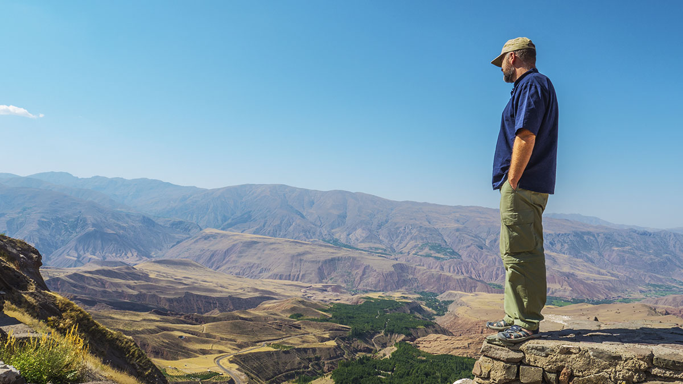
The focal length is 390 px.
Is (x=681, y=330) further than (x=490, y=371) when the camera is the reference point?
Yes

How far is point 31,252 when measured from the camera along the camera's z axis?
1467 cm

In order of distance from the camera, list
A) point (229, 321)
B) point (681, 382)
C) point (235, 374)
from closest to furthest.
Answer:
1. point (681, 382)
2. point (235, 374)
3. point (229, 321)

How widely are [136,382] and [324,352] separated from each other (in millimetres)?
57318

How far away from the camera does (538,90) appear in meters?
4.10

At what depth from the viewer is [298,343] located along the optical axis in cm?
6347

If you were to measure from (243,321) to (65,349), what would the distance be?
231ft

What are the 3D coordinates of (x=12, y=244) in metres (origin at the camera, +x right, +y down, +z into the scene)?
(-11.76, 1.89, 14.01)

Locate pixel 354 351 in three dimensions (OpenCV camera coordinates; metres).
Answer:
(2.30, 27.54, 67.44)

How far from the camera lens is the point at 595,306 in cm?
7369

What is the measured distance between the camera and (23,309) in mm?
8766

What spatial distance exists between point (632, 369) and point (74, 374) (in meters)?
6.02

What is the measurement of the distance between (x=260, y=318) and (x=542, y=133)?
78478mm

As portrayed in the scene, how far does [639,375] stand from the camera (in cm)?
363

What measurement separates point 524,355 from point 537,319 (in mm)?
420

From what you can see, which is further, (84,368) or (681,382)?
(84,368)

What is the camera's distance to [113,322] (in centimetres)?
5478

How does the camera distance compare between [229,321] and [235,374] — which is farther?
[229,321]

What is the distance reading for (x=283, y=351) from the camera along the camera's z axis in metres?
56.6

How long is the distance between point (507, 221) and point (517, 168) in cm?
58

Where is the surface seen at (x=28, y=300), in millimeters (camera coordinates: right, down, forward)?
(-7407, 2557, 9258)

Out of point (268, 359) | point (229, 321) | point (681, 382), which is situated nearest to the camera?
point (681, 382)

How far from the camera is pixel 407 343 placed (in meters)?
67.4
